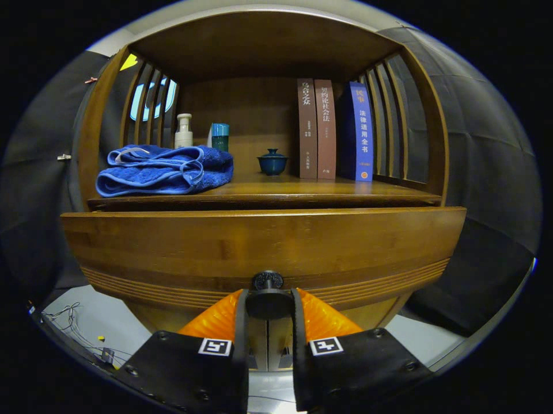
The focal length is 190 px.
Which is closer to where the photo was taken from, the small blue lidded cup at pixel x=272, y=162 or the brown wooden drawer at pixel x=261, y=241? Looks like the brown wooden drawer.
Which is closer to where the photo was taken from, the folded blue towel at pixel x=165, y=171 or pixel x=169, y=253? Looks like pixel x=169, y=253.
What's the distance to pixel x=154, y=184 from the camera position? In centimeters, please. Estimated at 18.4 cm.
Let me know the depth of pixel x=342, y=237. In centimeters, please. I'd say 15.1 cm.
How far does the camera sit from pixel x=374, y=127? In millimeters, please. That's 373 mm.
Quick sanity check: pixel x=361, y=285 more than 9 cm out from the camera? Yes.
